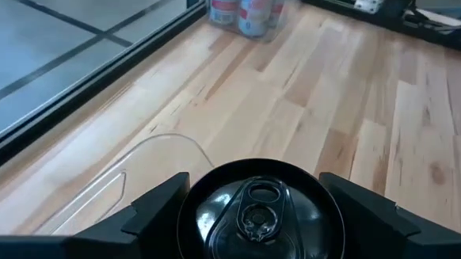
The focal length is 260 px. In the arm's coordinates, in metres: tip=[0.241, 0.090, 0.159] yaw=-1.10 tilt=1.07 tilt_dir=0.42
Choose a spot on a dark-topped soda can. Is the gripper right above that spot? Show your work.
Dark-topped soda can: at (257, 222)
Where the gripper would land: (259, 185)
Gap right in the picture ≈ -0.004 m
Gap up in the picture ≈ -0.023 m
Picture right, in the arm's axes = (cos(yaw), sin(yaw)) = (cos(-1.10), sin(-1.10)) = (0.454, -0.891)
Picture up, in the arm's axes = (-sin(yaw), cos(yaw)) = (0.891, 0.454)
Move = gap right · picture right + gap up · picture up = -0.004 · (0.454, -0.891) + (-0.023) · (0.891, 0.454) = (-0.022, -0.007) m
Goal = tip + move = (0.241, 0.090) + (-0.022, -0.007) = (0.219, 0.083) m
Length of the move = √((-0.022)² + (-0.007)²) = 0.023 m
Lined up (within 0.02 m)? 0.023 ≥ 0.02, so no
